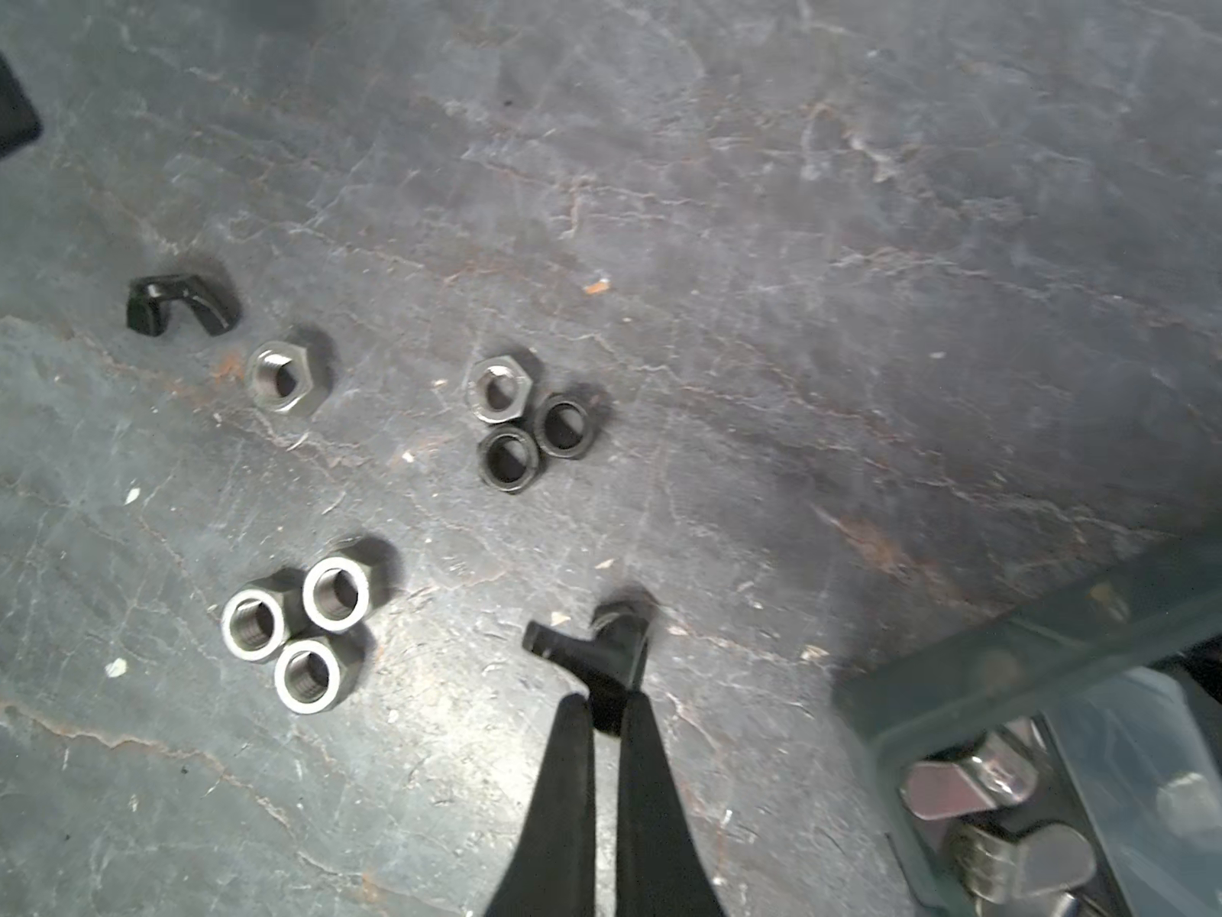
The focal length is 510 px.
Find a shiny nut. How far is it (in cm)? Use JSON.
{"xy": [286, 387], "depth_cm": 19.2}
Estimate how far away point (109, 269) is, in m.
0.200
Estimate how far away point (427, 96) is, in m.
0.195
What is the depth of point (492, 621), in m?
0.183
